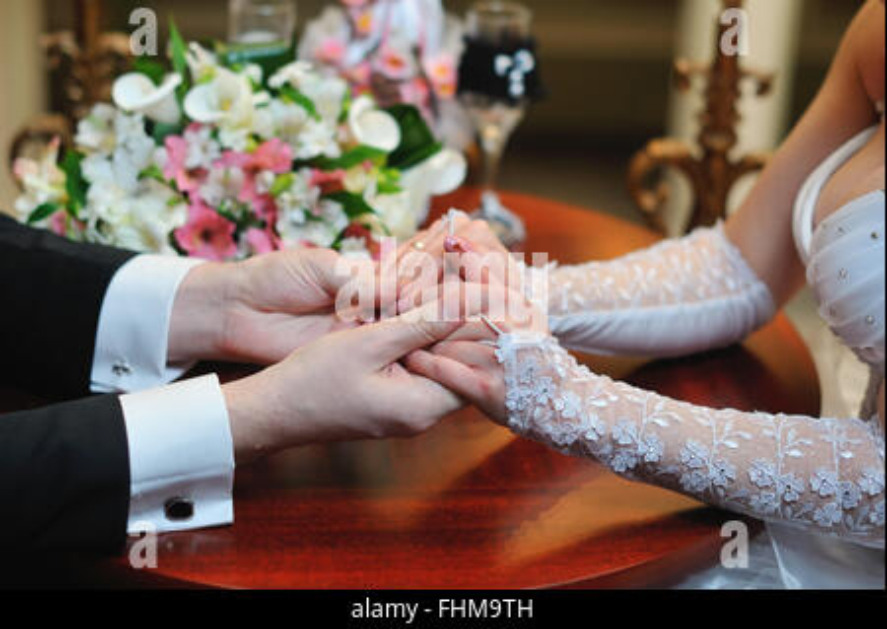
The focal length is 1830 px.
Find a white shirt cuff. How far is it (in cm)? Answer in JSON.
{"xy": [180, 456], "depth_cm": 111.7}
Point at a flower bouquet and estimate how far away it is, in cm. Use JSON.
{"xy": [237, 162], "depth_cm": 132.7}
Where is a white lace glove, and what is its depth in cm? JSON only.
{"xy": [659, 298], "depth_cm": 134.7}
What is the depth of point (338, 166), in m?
1.355
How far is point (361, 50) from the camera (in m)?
1.637
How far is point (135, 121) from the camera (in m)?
1.348
